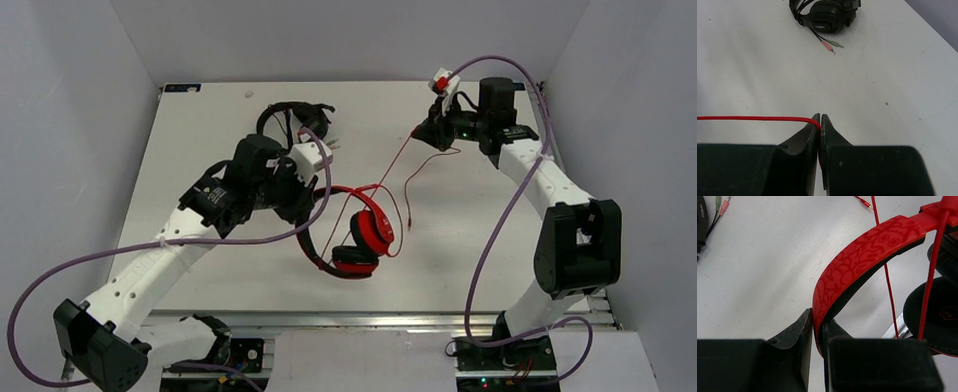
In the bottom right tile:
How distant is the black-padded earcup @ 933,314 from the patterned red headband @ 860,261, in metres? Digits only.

0.131

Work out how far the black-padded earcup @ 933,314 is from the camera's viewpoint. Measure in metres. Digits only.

0.170

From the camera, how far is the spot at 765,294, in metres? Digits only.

0.351

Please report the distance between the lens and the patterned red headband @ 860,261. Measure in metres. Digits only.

0.091

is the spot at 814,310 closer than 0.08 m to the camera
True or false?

False.

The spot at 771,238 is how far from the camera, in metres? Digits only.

0.348

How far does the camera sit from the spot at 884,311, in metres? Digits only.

0.356

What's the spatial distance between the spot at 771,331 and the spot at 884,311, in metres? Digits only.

0.254

